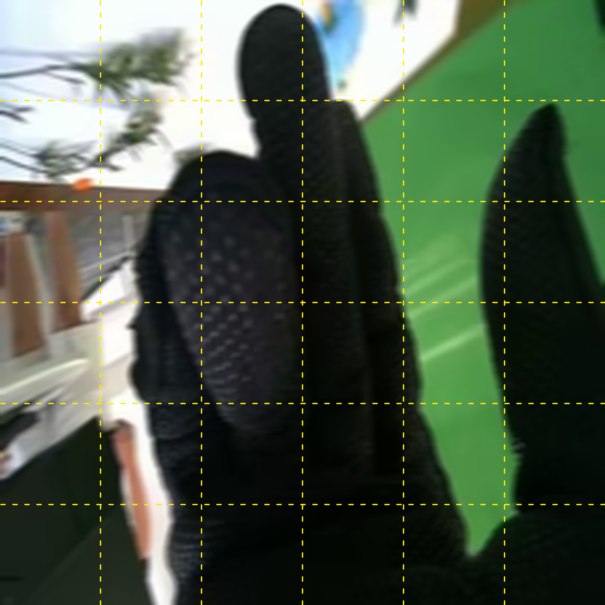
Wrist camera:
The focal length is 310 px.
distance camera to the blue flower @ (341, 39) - 22.2 centimeters
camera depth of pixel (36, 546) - 68.1 centimeters
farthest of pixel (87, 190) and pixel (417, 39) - pixel (417, 39)
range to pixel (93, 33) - 15.2 centimeters
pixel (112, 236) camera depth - 242.8 centimeters
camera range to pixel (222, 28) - 19.1 centimeters
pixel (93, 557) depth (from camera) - 75.6 centimeters
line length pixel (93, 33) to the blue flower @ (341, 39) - 15.3 centimeters
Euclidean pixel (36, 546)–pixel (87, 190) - 71.4 centimeters
